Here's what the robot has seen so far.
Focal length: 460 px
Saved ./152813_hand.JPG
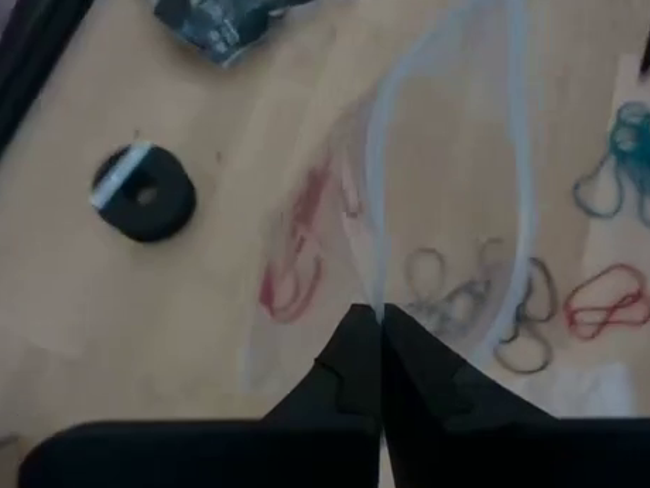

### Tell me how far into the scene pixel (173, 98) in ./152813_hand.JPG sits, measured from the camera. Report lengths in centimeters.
Its depth is about 38.6 cm.

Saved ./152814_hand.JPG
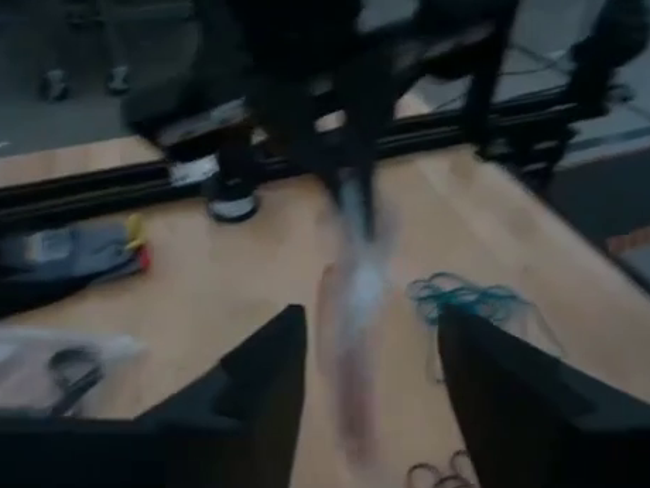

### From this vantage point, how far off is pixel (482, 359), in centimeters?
Estimated at 8.1 cm.

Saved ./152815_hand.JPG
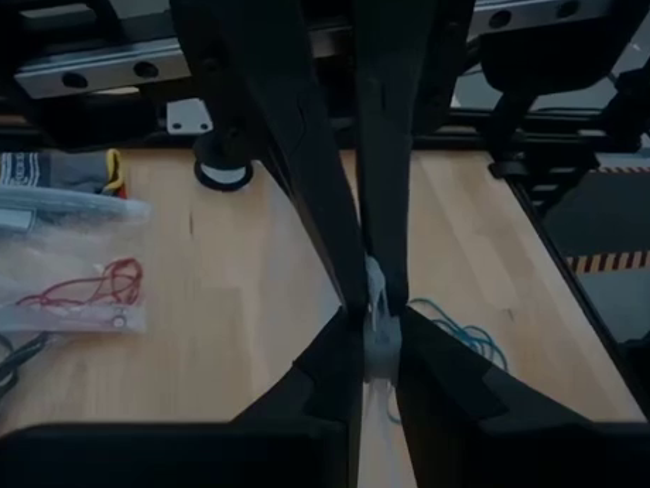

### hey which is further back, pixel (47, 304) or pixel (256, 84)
Pixel (47, 304) is the more distant one.

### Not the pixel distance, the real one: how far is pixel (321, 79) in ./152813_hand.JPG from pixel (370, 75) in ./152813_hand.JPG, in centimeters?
That's roughly 4.4 cm.

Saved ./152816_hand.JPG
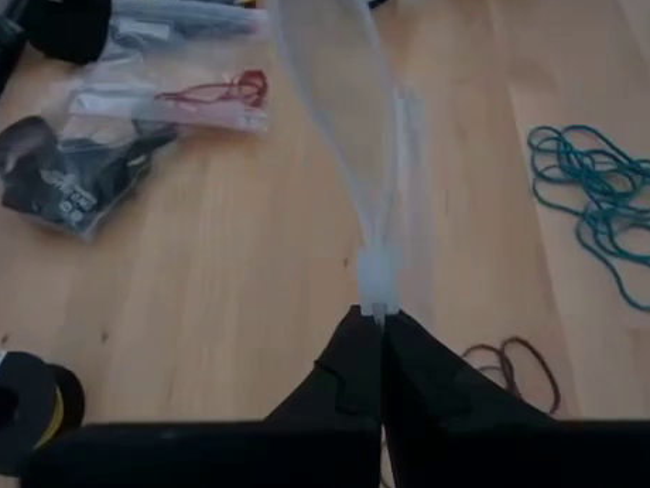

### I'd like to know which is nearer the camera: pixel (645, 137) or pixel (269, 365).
Pixel (269, 365) sits closer.

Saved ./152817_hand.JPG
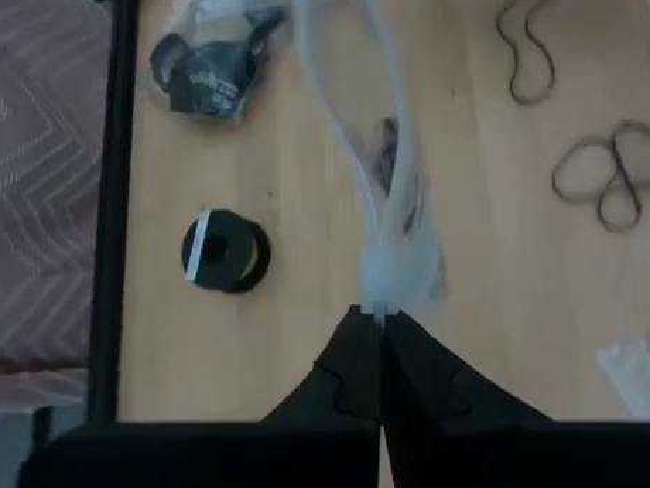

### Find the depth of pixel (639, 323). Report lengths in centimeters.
Its depth is about 28.5 cm.

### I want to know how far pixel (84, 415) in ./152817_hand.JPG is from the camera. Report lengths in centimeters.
41.3 cm, roughly.

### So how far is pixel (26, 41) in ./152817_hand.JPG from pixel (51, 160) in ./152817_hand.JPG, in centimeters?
Looks like 29.1 cm.

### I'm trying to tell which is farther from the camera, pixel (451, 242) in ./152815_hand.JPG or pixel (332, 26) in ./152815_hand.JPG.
Looks like pixel (451, 242) in ./152815_hand.JPG.

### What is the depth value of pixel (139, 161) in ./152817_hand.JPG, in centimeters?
47.2 cm or so.

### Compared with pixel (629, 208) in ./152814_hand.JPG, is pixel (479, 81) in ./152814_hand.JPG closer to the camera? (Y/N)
Y

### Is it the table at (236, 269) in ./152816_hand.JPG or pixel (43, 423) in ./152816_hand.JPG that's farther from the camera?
It's the table at (236, 269) in ./152816_hand.JPG.

